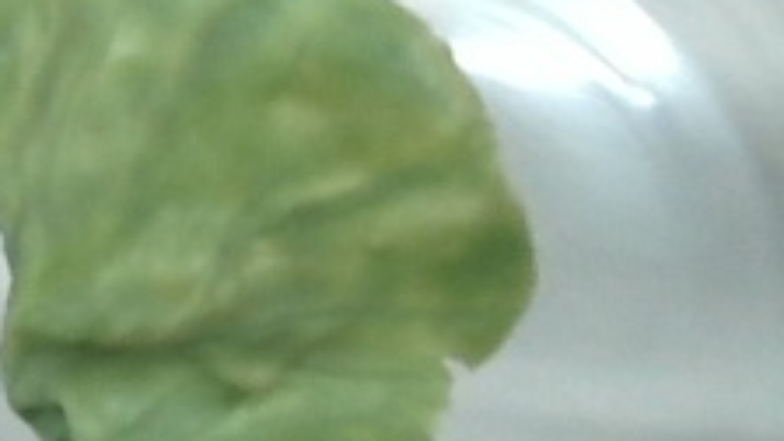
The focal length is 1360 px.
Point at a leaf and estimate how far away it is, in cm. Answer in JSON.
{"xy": [222, 208], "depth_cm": 13.6}
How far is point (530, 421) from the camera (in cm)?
22.0
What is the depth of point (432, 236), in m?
0.141
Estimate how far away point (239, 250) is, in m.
0.135
